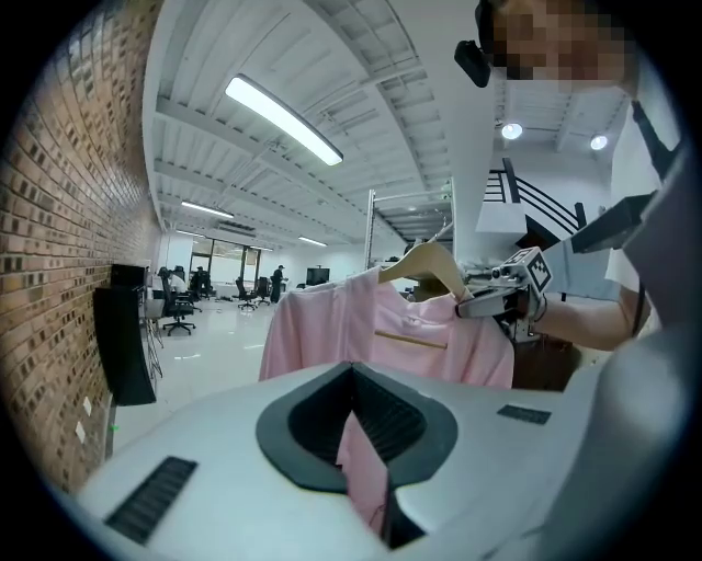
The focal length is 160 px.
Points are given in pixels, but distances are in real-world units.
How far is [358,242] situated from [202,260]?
6067 mm

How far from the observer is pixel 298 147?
6.806 feet

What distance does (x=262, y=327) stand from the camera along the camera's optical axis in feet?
13.997

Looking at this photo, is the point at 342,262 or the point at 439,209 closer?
the point at 439,209

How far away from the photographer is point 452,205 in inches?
41.61

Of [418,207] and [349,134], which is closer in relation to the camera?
[418,207]

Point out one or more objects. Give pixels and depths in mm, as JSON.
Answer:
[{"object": "garment", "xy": [361, 328], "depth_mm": 239}]

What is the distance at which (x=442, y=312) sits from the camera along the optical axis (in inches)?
10.55

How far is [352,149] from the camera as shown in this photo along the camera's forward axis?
6.888 feet

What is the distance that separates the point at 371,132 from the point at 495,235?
3.664m

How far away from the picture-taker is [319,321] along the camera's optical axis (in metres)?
0.240

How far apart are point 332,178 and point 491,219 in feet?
12.133

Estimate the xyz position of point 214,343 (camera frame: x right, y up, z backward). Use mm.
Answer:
(-2790, -1381, -2662)

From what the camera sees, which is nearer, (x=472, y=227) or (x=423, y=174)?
(x=423, y=174)

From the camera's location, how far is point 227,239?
5.327 m

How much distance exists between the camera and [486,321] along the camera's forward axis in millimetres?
250

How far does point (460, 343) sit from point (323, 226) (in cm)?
564.7

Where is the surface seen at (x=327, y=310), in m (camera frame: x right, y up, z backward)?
(-0.036, -0.052, -0.244)
